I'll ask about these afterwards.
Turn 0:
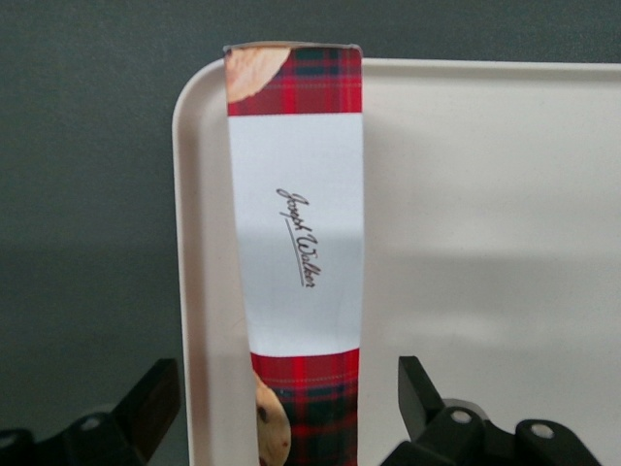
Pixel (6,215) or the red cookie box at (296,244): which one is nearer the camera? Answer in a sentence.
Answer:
Of the two, pixel (6,215) and the red cookie box at (296,244), the one nearest the camera is the red cookie box at (296,244).
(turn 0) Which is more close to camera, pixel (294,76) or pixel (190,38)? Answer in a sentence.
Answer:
Between pixel (190,38) and pixel (294,76), the nearer to the camera turns out to be pixel (294,76).
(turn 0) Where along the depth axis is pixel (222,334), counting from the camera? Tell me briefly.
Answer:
Pixel (222,334) is at a depth of 20.9 centimetres.
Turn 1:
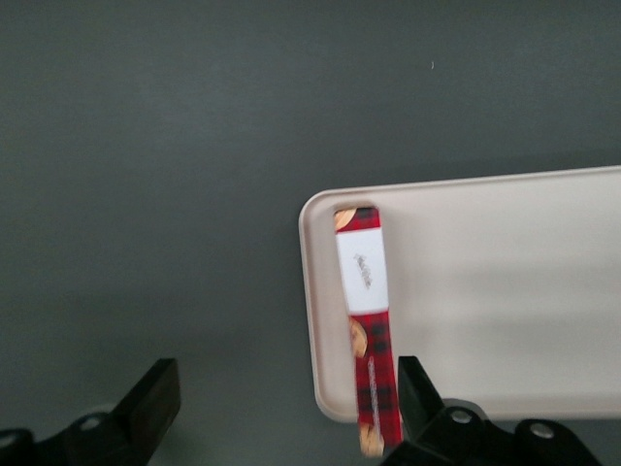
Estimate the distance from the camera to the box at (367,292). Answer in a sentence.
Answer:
In camera coordinates, the box at (367,292) has a depth of 33.2 centimetres.
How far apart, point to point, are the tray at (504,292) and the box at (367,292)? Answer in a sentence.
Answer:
The distance of the tray at (504,292) from the box at (367,292) is about 14.2 centimetres.
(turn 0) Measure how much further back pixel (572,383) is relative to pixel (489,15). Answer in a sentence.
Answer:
The depth offset of pixel (572,383) relative to pixel (489,15) is 3.4 centimetres.
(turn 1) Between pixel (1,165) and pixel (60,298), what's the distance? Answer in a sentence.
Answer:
Measured point to point, pixel (1,165) and pixel (60,298) are 15.6 centimetres apart.
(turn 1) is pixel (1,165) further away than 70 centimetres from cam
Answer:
no
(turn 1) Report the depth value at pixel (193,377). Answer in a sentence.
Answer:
Seen from the camera, pixel (193,377) lies at a depth of 41.6 centimetres.
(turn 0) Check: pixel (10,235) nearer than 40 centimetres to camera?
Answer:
yes
